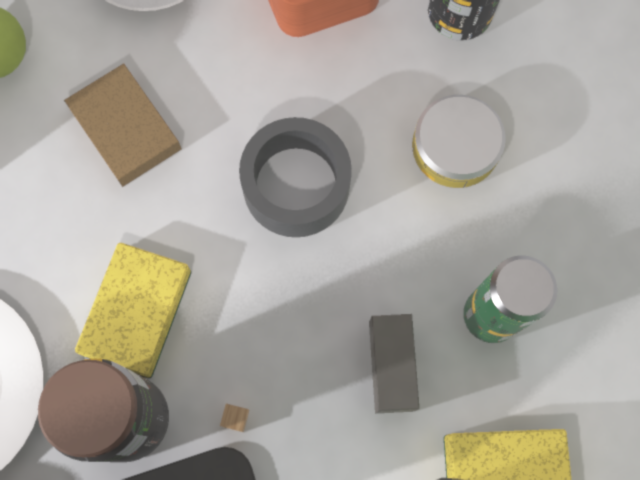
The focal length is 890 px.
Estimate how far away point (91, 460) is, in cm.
65.7
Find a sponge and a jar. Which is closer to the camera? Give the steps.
Sponge: at (134, 309), depth ≈ 79.4 cm
Jar: at (102, 412), depth ≈ 64.7 cm
Depths: 64.7 < 79.4
Closer to the camera: jar
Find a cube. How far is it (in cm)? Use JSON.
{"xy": [234, 417], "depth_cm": 77.8}
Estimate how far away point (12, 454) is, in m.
0.770
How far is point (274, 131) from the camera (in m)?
0.814
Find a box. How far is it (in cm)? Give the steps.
Position in the image: (123, 124)
Edges: (94, 81), (152, 167)
Size in the image = √((152 - 94)² + (167 - 81)²) = 104 px
Physical size ≈ 10.1 cm
Distance = focal length · physical size / size in the image = 890 · 10.1 / 104 = 86.4 cm
